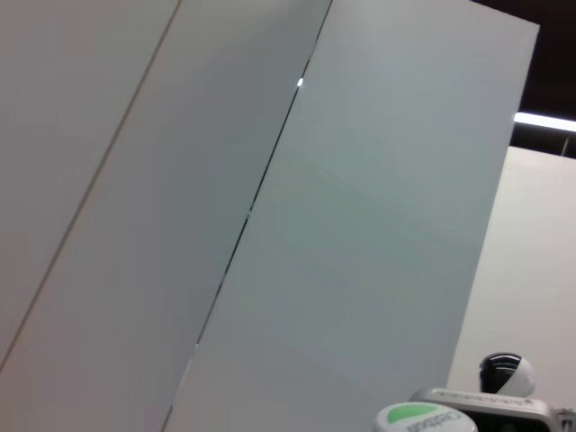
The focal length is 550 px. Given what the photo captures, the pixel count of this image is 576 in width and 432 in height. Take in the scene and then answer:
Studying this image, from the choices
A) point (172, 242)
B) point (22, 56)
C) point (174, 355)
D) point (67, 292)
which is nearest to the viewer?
point (22, 56)

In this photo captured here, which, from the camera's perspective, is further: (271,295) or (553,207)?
(553,207)

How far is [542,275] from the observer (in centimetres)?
257.6

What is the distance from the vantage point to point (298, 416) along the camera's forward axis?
0.834m

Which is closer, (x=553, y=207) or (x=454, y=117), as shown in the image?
(x=454, y=117)

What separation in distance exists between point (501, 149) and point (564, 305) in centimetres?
190.0

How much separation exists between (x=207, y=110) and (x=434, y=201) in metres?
0.429

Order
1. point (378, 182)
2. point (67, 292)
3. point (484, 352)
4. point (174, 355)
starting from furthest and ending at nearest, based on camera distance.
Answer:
point (484, 352), point (378, 182), point (174, 355), point (67, 292)

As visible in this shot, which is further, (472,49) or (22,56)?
(472,49)

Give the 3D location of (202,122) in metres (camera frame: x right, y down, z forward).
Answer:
(-0.099, -0.119, 0.683)

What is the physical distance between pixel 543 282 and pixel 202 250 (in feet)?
7.327

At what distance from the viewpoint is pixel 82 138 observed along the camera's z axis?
1.624 ft

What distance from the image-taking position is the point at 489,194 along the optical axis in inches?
36.30

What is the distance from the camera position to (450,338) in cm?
86.6

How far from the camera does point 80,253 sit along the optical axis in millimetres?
538

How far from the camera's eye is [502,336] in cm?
249.4

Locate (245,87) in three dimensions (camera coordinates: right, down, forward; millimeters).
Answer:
(-51, -183, 769)

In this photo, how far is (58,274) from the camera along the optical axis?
0.517 metres

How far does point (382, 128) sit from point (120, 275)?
1.750 feet

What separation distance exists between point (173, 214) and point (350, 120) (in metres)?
0.406

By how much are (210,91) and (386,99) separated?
1.285 ft

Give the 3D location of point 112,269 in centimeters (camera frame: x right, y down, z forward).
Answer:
(-18.3, 5.5, 59.5)

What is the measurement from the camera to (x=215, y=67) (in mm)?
680
